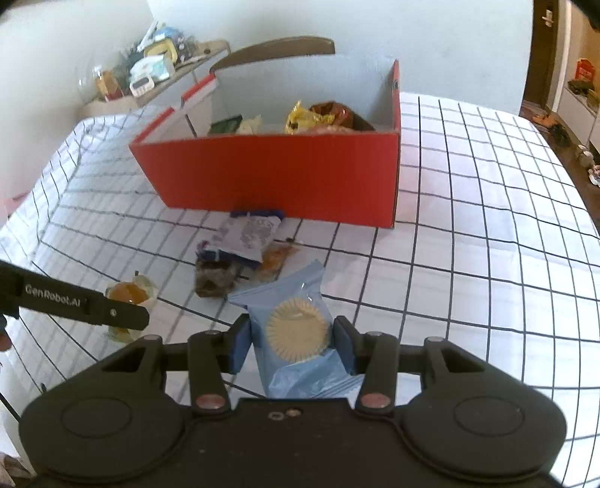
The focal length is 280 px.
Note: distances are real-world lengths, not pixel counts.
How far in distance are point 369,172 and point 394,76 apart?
6.25 inches

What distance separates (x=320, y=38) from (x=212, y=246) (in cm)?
93.0

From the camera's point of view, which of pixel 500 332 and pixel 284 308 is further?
pixel 500 332

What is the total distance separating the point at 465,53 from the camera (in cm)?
71.1

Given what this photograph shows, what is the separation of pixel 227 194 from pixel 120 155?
0.41m

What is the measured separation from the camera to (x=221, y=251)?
0.813 feet

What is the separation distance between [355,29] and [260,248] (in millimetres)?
1063

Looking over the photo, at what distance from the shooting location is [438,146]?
1.062 feet

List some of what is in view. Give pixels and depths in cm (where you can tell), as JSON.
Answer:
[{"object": "orange-tinted clear packet", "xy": [276, 259]}, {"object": "red cardboard box", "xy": [285, 176], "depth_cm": 23.6}, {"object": "blue-wrapped round cookie pack", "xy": [296, 330], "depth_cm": 13.2}]

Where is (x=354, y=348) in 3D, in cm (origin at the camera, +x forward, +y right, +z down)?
(9.6, 2.2, 3.3)

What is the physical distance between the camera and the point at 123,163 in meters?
0.47

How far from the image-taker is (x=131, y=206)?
371mm

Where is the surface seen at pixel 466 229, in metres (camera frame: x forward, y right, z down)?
(0.242, 0.174, -0.027)

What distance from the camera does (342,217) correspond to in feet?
0.87

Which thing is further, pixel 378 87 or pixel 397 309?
pixel 378 87

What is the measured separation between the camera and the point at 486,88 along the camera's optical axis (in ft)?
2.60

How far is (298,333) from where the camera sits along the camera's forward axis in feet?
0.43

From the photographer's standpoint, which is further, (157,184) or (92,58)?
(92,58)
